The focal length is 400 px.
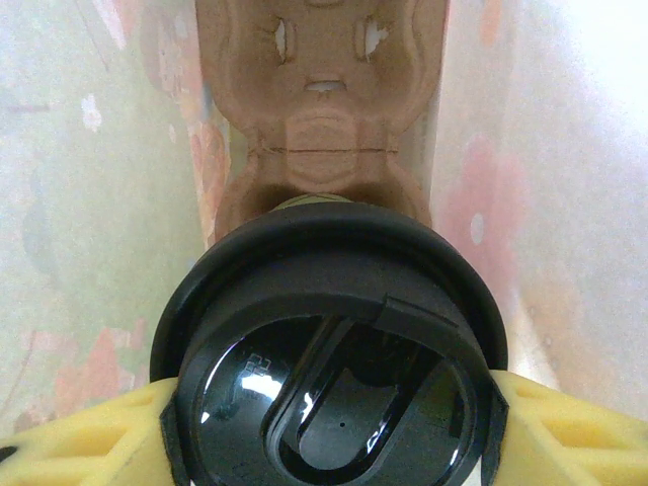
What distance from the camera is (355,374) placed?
0.267 feet

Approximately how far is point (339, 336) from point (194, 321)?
0.120 ft

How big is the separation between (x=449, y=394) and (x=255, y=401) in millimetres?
41

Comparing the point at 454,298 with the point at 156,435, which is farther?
the point at 454,298

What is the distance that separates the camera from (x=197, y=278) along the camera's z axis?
3.44 inches

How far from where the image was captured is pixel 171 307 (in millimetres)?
90

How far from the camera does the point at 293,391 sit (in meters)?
0.082

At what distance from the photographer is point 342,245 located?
0.088 metres

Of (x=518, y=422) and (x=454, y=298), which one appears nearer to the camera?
(x=518, y=422)

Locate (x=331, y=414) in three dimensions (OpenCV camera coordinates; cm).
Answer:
(0.1, 3.7, 8.4)

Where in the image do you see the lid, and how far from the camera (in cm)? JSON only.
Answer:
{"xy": [334, 405], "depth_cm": 8.4}

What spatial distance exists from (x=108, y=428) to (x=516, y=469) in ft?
0.247

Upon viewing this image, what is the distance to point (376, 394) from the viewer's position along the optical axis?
3.28 inches

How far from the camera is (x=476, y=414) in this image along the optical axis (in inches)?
3.30

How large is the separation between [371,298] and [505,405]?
3.4cm

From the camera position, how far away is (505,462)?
0.077 metres

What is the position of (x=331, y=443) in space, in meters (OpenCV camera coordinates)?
(0.001, 0.044, 0.087)
